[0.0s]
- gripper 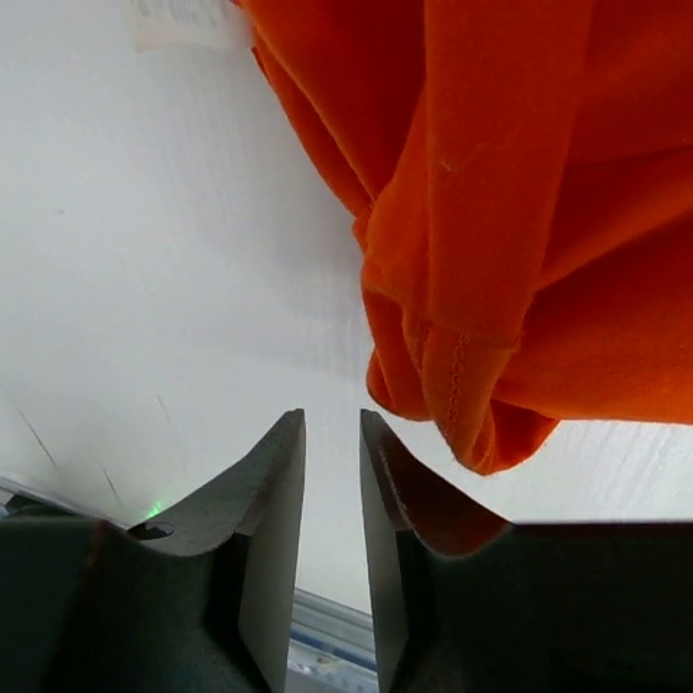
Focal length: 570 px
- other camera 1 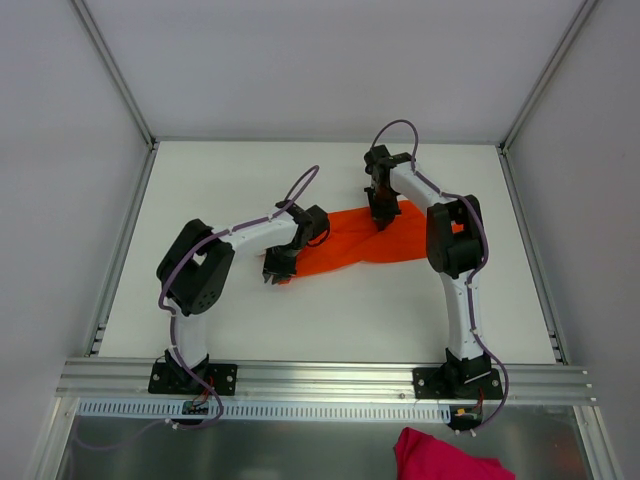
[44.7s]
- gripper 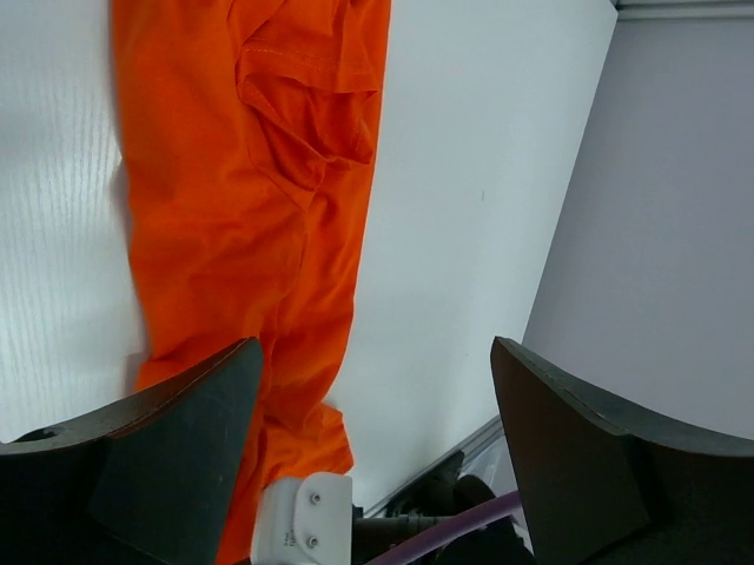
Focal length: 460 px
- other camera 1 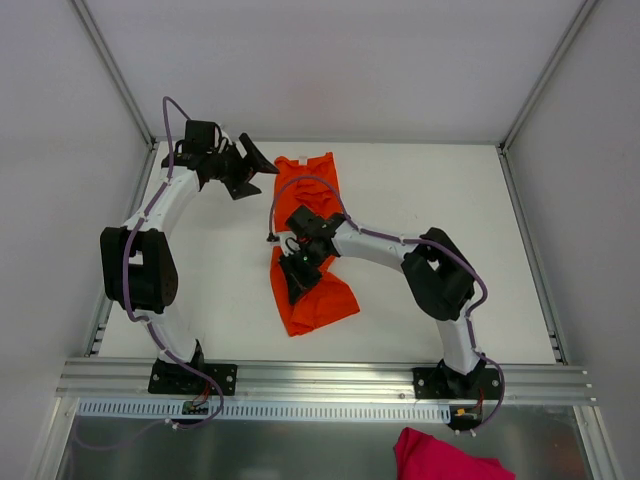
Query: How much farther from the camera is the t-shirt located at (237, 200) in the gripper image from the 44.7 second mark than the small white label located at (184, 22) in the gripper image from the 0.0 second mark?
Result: 0.171 m
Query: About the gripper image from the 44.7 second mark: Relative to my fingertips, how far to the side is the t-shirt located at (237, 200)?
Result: Left by 0.076 m
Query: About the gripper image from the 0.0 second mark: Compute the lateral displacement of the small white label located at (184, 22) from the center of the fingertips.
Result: Left by 0.030 m
